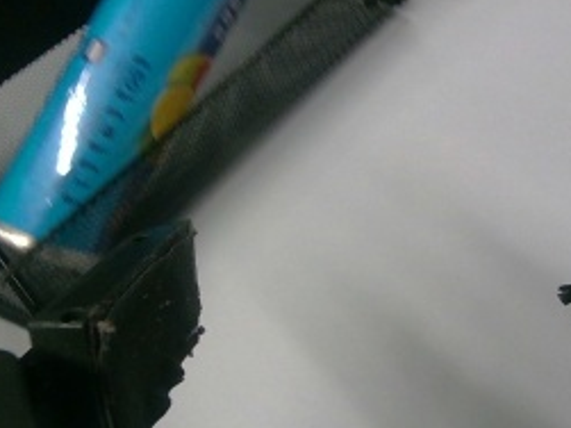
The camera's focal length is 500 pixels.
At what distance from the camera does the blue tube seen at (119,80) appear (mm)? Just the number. 245
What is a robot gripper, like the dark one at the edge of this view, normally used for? It is used for grasping and holding objects so they can be moved.
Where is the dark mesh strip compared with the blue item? The dark mesh strip is next to the blue item and partly in front of it.
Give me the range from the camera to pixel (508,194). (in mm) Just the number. 237
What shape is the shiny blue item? Long and rounded, like a tube
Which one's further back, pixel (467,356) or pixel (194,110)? pixel (194,110)
